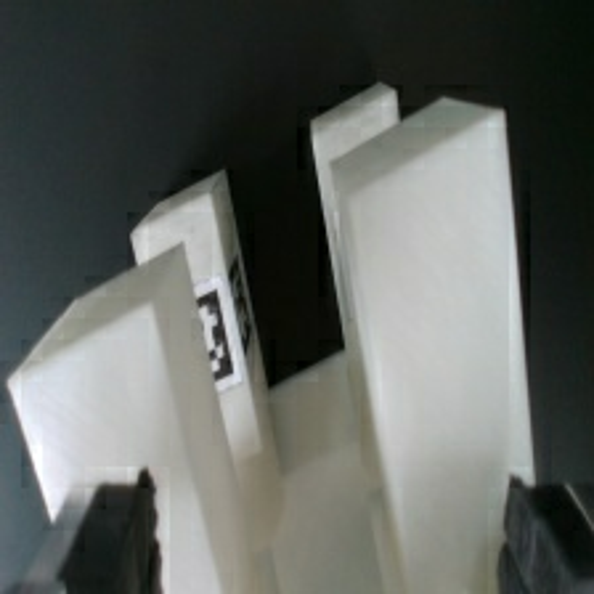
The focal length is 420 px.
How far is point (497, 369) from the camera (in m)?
0.093
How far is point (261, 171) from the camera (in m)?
0.179
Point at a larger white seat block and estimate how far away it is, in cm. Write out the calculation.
Pixel: (428, 216)
Endpoints: (364, 355), (520, 342)
Size in pixels = √((520 − 364)² + (355 − 342)²) = 157 px
Real size ≈ 3.4 cm
Depth = focal length × real size / size in pixels = 420 × 3.4 / 157 = 9.1 cm
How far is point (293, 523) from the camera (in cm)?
18.0
